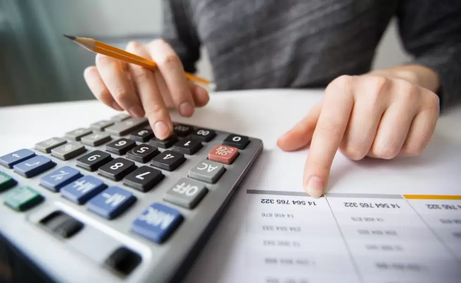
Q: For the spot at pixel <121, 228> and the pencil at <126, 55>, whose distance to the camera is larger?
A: Looking at the spot at pixel <121, 228> and the pencil at <126, 55>, the one further back is the pencil at <126, 55>.
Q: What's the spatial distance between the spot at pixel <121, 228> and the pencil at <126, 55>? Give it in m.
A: In the real scene, the spot at pixel <121, 228> and the pencil at <126, 55> are separated by 0.169 m, point to point.
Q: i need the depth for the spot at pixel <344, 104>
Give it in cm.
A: From the viewpoint of this photo, the spot at pixel <344, 104> is 21.4 cm away.
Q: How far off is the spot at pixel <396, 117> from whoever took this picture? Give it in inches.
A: From where the picture was taken, the spot at pixel <396, 117> is about 8.1 in away.
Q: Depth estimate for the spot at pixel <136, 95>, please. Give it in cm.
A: The estimated depth of the spot at pixel <136, 95> from the camera is 27.2 cm.
